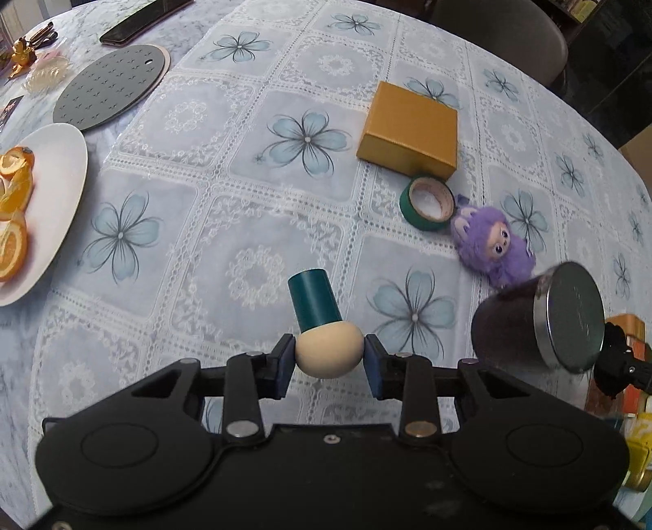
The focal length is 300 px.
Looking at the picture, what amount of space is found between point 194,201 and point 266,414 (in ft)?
0.56

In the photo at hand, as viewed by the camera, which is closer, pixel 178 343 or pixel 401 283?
pixel 178 343

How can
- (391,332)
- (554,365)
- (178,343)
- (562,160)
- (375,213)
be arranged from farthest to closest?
1. (562,160)
2. (375,213)
3. (391,332)
4. (178,343)
5. (554,365)

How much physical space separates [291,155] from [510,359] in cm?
24.4

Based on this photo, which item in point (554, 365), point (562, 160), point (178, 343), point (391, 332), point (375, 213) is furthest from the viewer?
point (562, 160)

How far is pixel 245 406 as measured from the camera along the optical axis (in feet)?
0.23

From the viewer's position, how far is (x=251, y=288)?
21.5cm

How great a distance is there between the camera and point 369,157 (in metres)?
0.26

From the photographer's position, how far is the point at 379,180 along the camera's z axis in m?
0.26

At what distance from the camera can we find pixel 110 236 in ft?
0.66

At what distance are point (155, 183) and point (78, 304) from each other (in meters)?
0.12

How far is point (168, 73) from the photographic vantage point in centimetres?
25.7

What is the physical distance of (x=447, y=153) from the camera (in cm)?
23.9

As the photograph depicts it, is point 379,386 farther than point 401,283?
No

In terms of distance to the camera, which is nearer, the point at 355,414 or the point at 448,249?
the point at 355,414

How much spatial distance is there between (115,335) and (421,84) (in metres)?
0.41

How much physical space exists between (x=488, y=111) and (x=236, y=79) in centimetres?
31.8

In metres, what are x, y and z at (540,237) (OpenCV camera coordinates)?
(0.233, -0.036, 0.285)

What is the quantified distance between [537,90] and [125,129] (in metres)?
0.64

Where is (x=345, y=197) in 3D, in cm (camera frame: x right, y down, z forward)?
(1.0, -5.9, 24.9)

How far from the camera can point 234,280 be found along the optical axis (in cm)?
21.4

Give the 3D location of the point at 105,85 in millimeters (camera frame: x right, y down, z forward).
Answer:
(-271, -218, 235)

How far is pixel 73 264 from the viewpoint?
189mm
